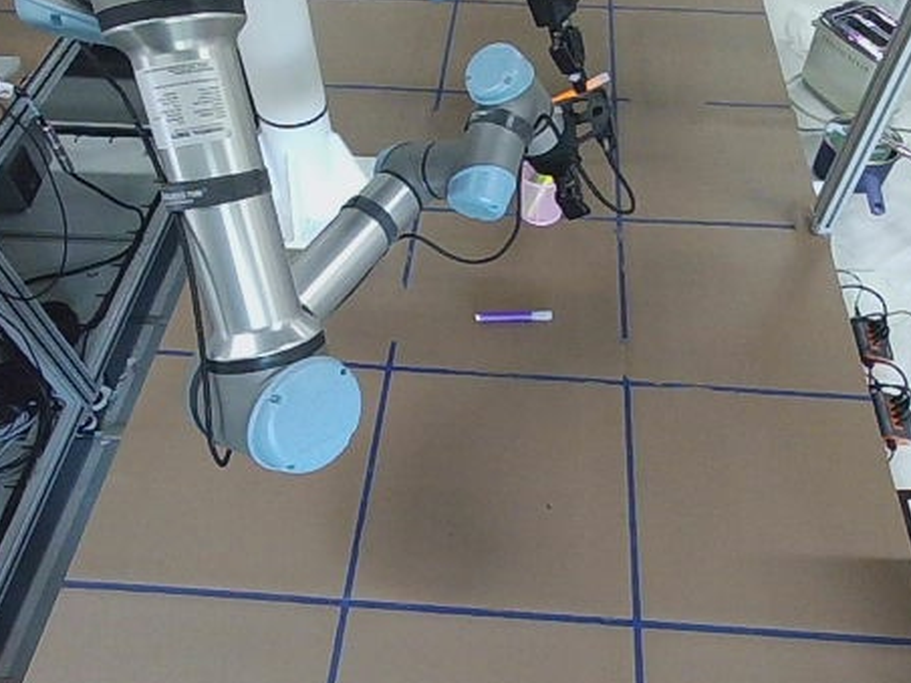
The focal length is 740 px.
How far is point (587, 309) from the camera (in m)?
1.33
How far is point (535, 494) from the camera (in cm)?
112.2
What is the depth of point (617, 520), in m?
1.09
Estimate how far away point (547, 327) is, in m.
1.31
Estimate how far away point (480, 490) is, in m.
1.12
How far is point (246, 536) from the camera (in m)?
1.08
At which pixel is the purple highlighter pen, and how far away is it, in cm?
(527, 317), 131.6 cm
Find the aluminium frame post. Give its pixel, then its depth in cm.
(907, 61), 113.4 cm
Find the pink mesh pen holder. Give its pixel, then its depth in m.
(537, 210), 1.435 m
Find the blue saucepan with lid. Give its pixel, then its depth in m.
(887, 148), 1.634 m
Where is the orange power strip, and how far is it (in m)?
(873, 337), 1.375 m
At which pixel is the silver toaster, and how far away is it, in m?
(847, 43), 1.752 m
